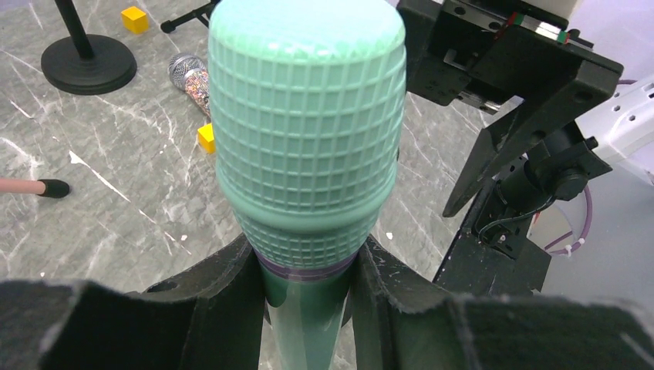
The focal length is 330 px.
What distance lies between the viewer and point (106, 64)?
449 millimetres

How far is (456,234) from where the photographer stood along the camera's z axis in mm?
454

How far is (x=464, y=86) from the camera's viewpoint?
0.228 metres

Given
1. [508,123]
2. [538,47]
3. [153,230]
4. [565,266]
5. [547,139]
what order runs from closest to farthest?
[538,47] → [508,123] → [153,230] → [547,139] → [565,266]

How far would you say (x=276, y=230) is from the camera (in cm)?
7.8

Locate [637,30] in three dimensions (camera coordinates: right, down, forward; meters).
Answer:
(0.492, -0.248, 0.523)

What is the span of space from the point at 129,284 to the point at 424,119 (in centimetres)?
48.2

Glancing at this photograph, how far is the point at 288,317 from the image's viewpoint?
0.408 feet

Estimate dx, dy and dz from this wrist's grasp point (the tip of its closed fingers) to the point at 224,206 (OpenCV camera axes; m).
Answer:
(-0.115, 0.005, 0.246)

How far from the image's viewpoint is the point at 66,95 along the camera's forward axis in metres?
0.426

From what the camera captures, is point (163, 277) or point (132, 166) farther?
point (132, 166)

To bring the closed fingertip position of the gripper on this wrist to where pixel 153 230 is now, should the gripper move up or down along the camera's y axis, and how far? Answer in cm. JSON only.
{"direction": "down", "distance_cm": 2.9}

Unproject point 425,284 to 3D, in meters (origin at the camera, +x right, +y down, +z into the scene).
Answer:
(0.024, 0.024, 0.080)

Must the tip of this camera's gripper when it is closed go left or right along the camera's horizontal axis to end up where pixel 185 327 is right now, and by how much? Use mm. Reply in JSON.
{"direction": "left", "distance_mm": 16}

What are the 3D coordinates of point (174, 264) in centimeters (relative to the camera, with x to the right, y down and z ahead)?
(-15.9, 8.1, 34.7)

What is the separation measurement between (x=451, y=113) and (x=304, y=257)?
22.53 inches

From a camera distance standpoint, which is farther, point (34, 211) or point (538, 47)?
point (34, 211)

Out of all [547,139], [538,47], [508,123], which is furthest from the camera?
[547,139]

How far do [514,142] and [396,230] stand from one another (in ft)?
0.808

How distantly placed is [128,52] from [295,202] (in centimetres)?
53.0

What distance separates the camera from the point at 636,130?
0.337 meters

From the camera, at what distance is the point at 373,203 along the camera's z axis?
0.253 ft

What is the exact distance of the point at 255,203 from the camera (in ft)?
0.237

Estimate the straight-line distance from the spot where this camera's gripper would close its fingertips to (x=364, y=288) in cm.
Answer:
6.3

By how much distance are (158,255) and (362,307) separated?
1.047 ft

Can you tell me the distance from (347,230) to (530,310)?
4.9cm

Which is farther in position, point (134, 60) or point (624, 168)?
point (624, 168)
